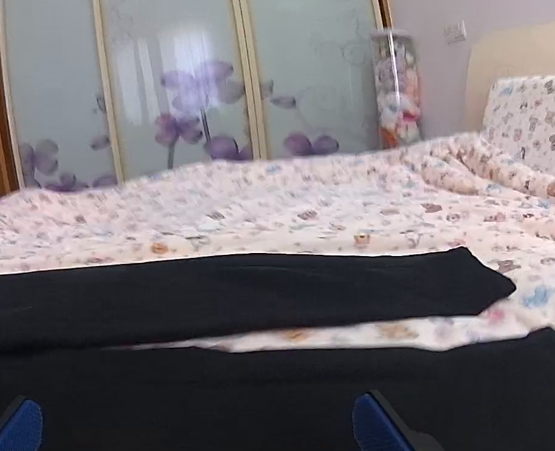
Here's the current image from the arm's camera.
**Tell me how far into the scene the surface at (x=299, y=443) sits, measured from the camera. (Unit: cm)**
20.0

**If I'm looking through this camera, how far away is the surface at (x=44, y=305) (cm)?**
37.3

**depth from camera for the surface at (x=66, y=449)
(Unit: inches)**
7.2

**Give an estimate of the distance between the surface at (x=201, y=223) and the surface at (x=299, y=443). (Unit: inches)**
22.5

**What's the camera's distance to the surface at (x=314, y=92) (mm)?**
2238

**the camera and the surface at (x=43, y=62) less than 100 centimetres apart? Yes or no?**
No.

